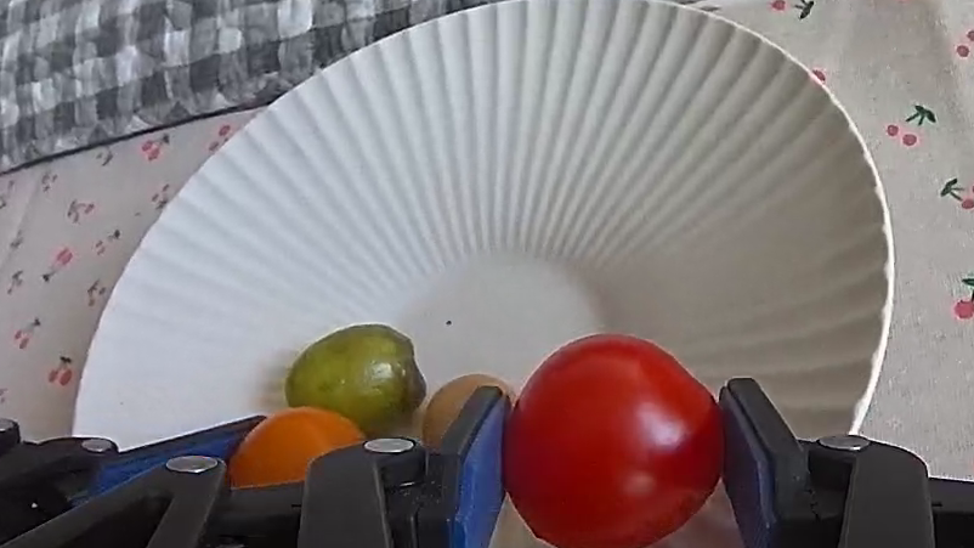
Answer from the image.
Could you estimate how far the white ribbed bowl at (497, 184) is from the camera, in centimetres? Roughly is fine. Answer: 26 cm
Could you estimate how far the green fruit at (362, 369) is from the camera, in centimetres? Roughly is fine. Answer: 21 cm
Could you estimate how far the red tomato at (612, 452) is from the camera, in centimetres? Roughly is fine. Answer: 12 cm
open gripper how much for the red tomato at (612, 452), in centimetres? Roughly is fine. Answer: 3 cm
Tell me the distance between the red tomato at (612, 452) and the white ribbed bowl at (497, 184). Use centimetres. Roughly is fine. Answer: 15 cm
